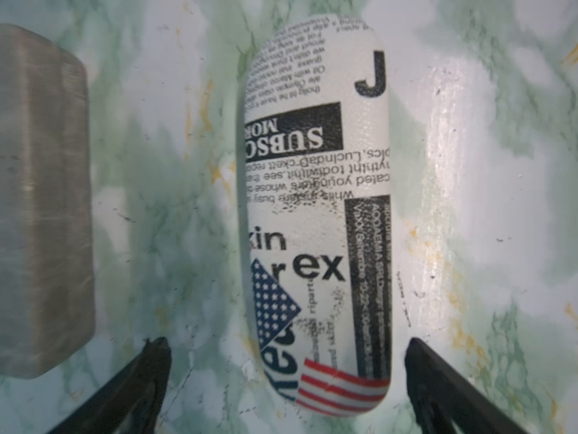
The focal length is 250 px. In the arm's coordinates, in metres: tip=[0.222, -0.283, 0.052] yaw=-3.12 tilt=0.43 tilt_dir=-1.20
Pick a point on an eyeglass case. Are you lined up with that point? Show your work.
Eyeglass case: at (318, 216)
Spot straight below the gripper: (286, 337)
Offset right in the picture ~ 0.013 m
Offset up in the picture ~ 0.048 m
Picture right, in the arm's axes = (cos(yaw), sin(yaw)) = (cos(-3.12), sin(-3.12)) = (-1.000, -0.022)
Picture up, in the arm's axes = (-sin(yaw), cos(yaw)) = (0.022, -1.000)
Move = offset right * picture right + offset up * picture up = 0.013 * (-1.000, -0.022) + 0.048 * (0.022, -1.000) = (-0.012, -0.048) m
New position = tip + move = (0.222, -0.283) + (-0.012, -0.048) = (0.210, -0.331) m
Length of the move = sqrt((-0.012)**2 + (-0.048)**2) = 0.049 m
Lined up (within 0.02 m)? 0.049 >= 0.02, so no
